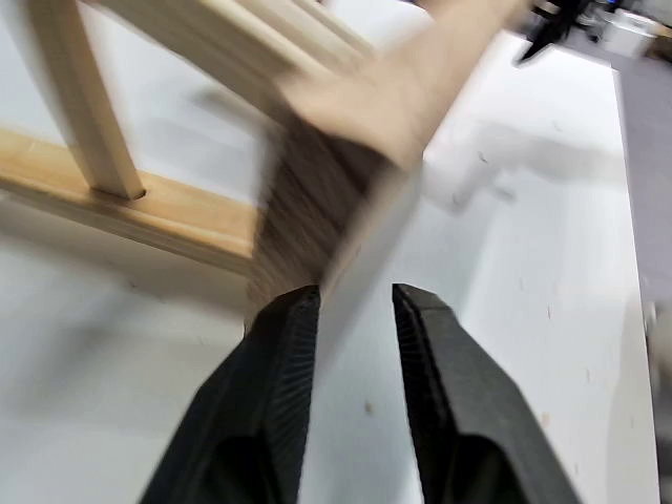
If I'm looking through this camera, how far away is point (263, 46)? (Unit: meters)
Maybe 0.114 metres.
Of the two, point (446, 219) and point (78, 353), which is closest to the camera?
That would be point (78, 353).
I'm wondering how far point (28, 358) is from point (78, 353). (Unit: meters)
That's roughly 0.021 metres.
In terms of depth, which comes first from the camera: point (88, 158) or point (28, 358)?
Point (28, 358) sits closer.
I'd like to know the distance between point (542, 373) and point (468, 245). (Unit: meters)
Looks like 0.095 metres.
